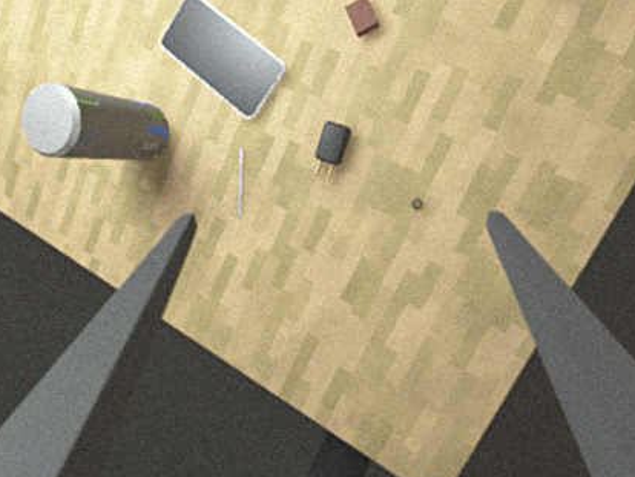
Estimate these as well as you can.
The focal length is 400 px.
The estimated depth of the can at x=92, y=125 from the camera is 35.2 cm.
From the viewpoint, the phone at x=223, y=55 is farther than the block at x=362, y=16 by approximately 5.6 cm.
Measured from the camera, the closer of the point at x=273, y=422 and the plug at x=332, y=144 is the plug at x=332, y=144.
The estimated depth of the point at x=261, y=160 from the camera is 42.0 cm.
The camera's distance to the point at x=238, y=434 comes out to 131.0 cm.
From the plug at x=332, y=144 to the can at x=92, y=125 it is 21.6 cm.
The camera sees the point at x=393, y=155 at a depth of 37.4 cm.
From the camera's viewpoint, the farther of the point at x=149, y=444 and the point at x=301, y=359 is the point at x=149, y=444.
